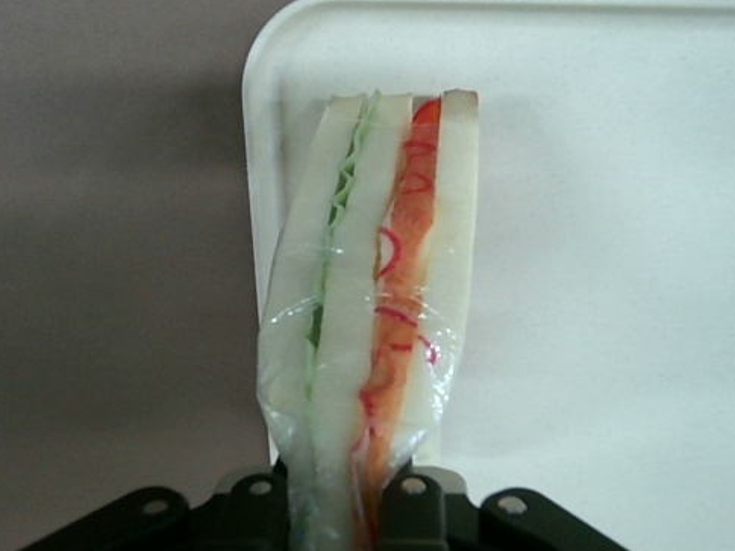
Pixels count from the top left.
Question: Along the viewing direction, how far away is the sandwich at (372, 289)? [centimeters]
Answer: From the lens, the sandwich at (372, 289) is about 13.8 centimeters away.

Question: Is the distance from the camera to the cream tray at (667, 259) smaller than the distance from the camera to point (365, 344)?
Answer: No.

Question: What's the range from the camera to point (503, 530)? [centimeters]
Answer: Point (503, 530) lies at roughly 10.4 centimeters from the camera.

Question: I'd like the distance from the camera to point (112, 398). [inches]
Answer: In camera coordinates, point (112, 398) has a depth of 10.4 inches.

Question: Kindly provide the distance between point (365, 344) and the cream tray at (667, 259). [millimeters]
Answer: The segment joining point (365, 344) and the cream tray at (667, 259) has a length of 145 millimeters.

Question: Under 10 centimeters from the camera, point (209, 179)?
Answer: No.

